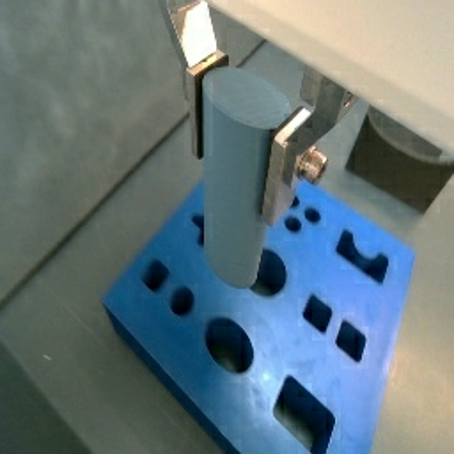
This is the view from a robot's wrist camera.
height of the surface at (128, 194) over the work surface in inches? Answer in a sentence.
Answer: Its height is 0.0 inches.
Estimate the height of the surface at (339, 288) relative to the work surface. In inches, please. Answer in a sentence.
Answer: Its height is 2.0 inches.
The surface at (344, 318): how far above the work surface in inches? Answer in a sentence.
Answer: It's 2.0 inches up.
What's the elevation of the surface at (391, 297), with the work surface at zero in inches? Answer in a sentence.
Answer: Its height is 2.0 inches.
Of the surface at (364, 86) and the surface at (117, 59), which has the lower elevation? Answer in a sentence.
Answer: The surface at (117, 59) is lower.
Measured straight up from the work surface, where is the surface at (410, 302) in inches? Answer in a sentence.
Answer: Its height is 0.0 inches.
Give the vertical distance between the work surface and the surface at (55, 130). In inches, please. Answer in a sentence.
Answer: It's 2.6 inches up.
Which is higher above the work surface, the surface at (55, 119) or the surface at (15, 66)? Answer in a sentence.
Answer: The surface at (15, 66) is higher.
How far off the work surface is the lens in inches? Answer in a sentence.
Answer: The camera is at 11.0 inches.
